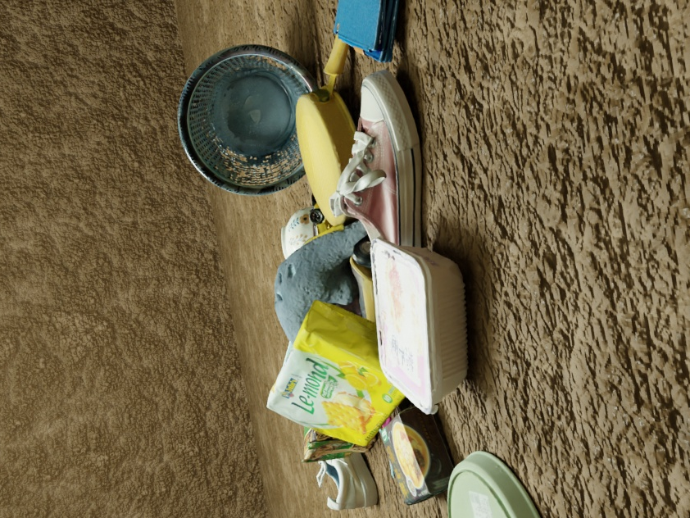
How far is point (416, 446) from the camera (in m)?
0.923
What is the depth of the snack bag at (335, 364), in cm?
99.5
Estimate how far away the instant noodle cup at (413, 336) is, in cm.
81.3
